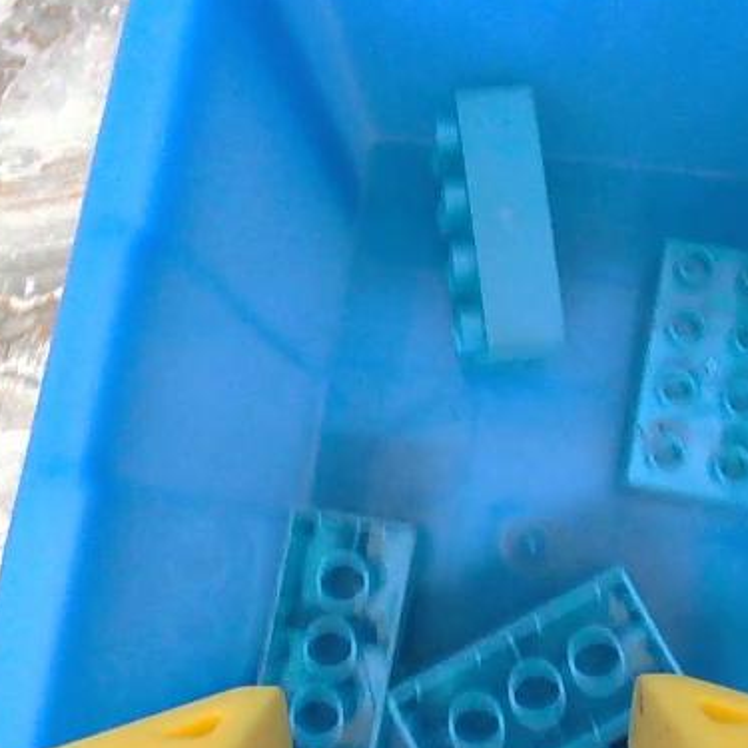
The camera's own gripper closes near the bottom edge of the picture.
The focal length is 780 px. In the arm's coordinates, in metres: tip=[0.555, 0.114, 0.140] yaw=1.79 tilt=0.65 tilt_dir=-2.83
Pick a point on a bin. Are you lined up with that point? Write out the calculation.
Bin: pixel (110, 340)
Going straight down, the gripper lands at: (488, 651)
Offset right in the picture ≈ -0.049 m
Offset up in the picture ≈ 0.051 m
Picture right, in the arm's axes = (cos(yaw), sin(yaw)) = (cos(1.79), sin(1.79)) = (-0.217, 0.976)
Picture up, in the arm's axes = (-sin(yaw), cos(yaw)) = (-0.976, -0.217)
Move = offset right × picture right + offset up × picture up = -0.049 × (-0.217, 0.976) + 0.051 × (-0.976, -0.217) = (-0.039, -0.059) m
New position = tip + move = (0.555, 0.114) + (-0.039, -0.059) = (0.516, 0.055) m
Distance to move = √((-0.039)² + (-0.059)²) = 0.071 m
Lined up (within 0.02 m)? 0.071 ≥ 0.02, so no
